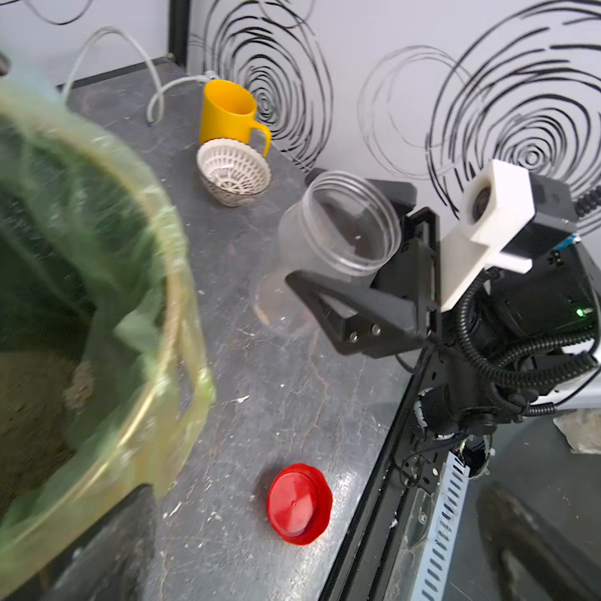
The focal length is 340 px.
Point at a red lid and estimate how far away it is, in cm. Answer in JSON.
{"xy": [298, 499], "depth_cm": 38.6}
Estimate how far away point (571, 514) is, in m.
0.53
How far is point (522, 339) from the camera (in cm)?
26.7
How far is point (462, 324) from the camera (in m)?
0.25
